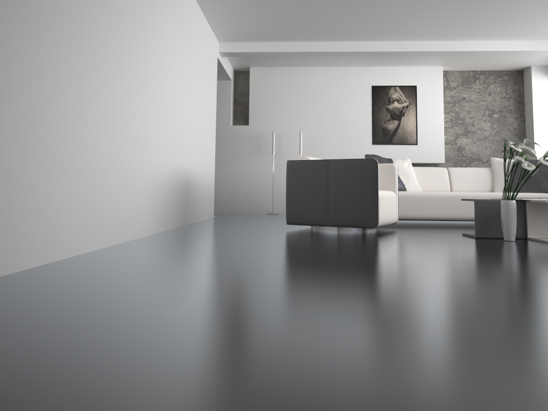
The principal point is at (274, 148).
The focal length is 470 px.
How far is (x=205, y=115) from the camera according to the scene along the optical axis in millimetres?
5908

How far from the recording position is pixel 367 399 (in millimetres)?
798

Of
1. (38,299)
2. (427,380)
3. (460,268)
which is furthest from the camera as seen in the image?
(460,268)

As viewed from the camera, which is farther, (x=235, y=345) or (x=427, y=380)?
(x=235, y=345)

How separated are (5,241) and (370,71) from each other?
270 inches

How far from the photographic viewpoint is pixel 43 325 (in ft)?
3.97

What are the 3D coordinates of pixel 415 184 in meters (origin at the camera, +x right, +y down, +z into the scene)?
(1.75, 0.44, 5.83)

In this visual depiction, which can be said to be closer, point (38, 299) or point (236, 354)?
point (236, 354)

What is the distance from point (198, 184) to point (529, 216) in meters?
3.41

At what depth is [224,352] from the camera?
3.35 ft

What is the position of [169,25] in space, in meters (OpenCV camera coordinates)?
(-0.95, -1.11, 4.26)

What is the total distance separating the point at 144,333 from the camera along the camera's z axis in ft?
3.79

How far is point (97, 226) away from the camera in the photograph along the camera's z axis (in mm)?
2781

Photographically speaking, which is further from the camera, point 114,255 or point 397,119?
point 397,119

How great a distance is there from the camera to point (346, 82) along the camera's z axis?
26.2 feet

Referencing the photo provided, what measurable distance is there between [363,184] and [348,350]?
3166mm

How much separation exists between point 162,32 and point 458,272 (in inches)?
120

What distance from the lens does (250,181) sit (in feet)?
26.0

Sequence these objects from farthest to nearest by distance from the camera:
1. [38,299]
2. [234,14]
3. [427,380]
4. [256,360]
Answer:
[234,14]
[38,299]
[256,360]
[427,380]

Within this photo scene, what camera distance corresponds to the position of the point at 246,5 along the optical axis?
5.43 metres

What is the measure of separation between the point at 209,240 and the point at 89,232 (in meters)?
0.95

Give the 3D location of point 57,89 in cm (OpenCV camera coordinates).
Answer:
(-106, -29, 231)

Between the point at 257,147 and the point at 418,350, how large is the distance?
6964mm
